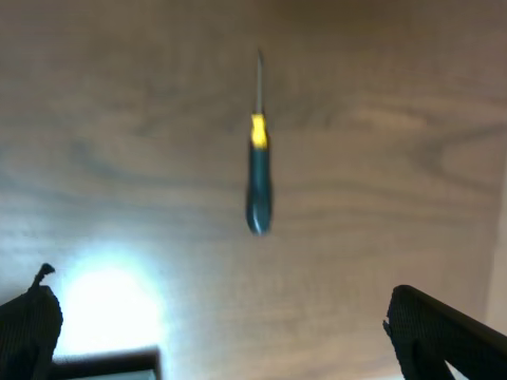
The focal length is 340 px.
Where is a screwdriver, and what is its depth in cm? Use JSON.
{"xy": [260, 190], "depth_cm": 28.9}
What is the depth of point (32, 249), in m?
0.29
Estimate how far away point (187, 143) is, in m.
0.29
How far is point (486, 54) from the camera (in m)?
0.31
